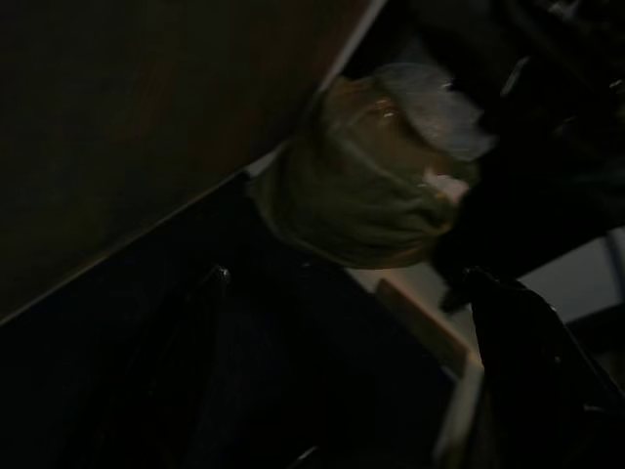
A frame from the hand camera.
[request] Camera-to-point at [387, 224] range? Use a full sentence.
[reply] The point at [387, 224] lies at roughly 90.7 cm from the camera.
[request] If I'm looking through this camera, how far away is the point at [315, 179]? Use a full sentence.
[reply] The distance between the lens and the point at [315, 179] is 85.3 cm.
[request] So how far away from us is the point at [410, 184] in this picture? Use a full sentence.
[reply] In camera coordinates, the point at [410, 184] has a depth of 87.3 cm.
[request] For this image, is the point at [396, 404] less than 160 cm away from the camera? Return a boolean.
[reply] true
